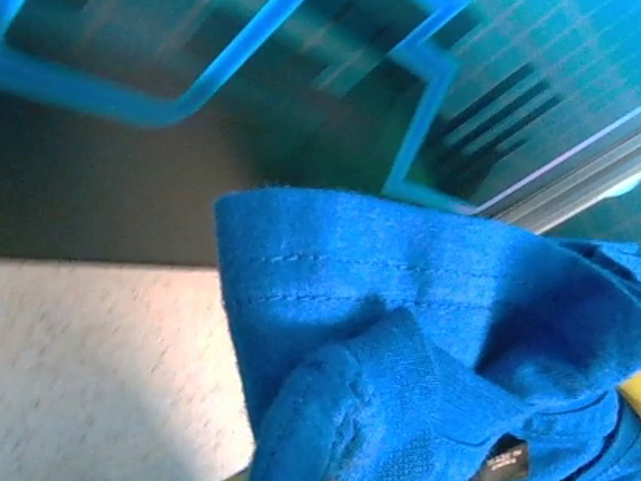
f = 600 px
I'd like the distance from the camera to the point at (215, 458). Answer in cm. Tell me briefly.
The distance from the camera to the point at (215, 458) is 41.6 cm.
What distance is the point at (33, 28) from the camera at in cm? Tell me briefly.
From the lens, the point at (33, 28) is about 23.9 cm away.
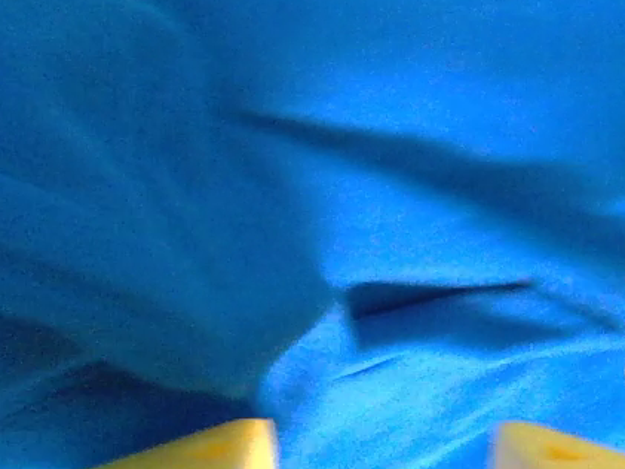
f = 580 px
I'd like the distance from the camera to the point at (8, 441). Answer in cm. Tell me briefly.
The distance from the camera to the point at (8, 441) is 13.5 cm.
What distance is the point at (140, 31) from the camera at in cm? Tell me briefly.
From the lens, the point at (140, 31) is about 12.2 cm away.
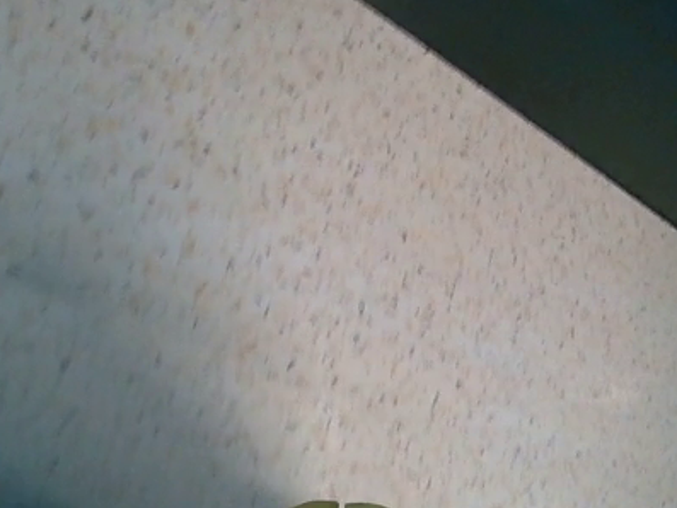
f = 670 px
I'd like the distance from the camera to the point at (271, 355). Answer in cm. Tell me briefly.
The distance from the camera to the point at (271, 355) is 27.3 cm.
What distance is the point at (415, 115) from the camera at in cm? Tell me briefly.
From the lens, the point at (415, 115) is about 34.4 cm away.
